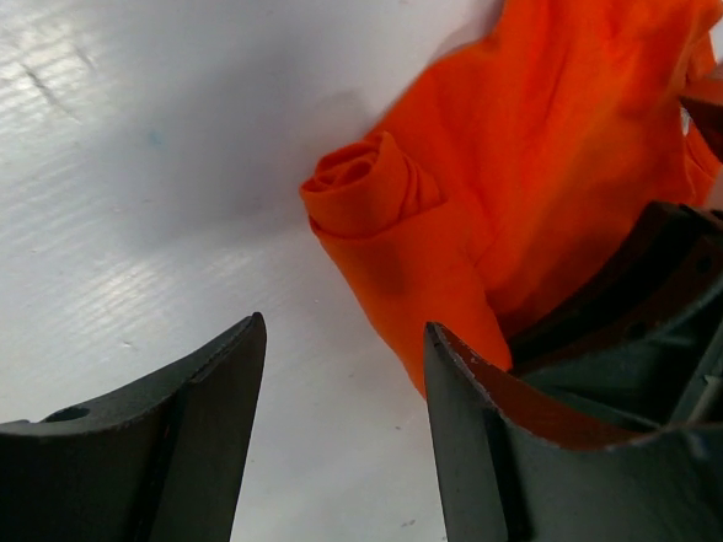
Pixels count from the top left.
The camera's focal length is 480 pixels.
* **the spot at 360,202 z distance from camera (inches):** 6.5
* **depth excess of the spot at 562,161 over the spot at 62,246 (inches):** 2.2
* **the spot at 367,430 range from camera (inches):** 10.2
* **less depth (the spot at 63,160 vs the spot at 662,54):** spot at 63,160
